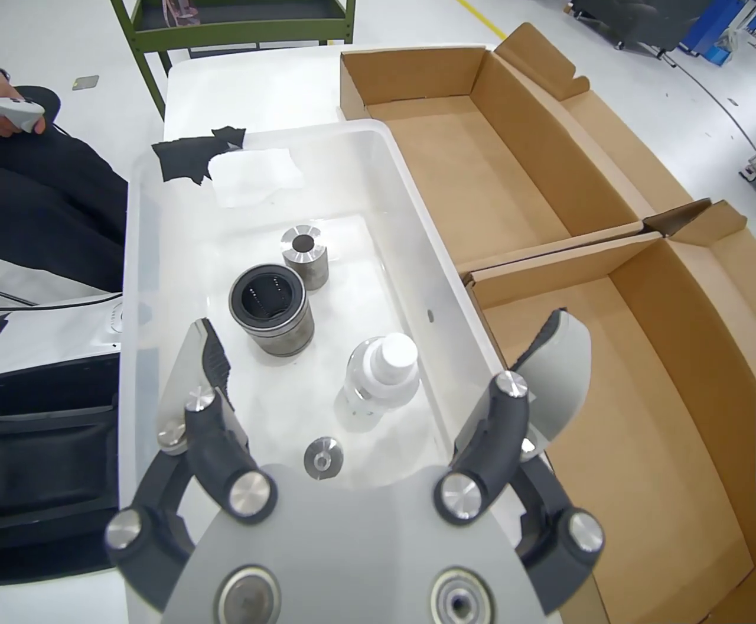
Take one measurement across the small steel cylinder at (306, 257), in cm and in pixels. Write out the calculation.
Actual size ≈ 5.9 cm
Endpoints: (294, 227), (318, 288)
Apparent size = √((318 − 294)² + (288 − 227)²) = 66 px
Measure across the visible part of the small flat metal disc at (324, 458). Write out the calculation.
Actual size ≈ 2.5 cm
Endpoints: (303, 458), (343, 458)
Apparent size = 343 − 303 = 40 px
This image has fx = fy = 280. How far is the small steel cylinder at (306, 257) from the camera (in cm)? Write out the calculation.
Depth = focal length × actual size ÷ apparent size = 280 × 5.9 ÷ 66 = 25.0 cm
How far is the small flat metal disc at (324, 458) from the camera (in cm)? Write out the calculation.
Depth = focal length × actual size ÷ apparent size = 280 × 2.5 ÷ 40 = 17.5 cm
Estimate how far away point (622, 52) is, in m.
2.08
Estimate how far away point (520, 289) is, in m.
0.25
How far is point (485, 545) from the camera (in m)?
0.05
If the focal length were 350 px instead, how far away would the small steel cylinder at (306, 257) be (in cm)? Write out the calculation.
Depth = focal length × actual size ÷ apparent size = 350 × 5.9 ÷ 66 = 31.3 cm
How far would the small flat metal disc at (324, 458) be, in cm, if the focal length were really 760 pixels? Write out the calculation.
Depth = focal length × actual size ÷ apparent size = 760 × 2.5 ÷ 40 = 47.5 cm
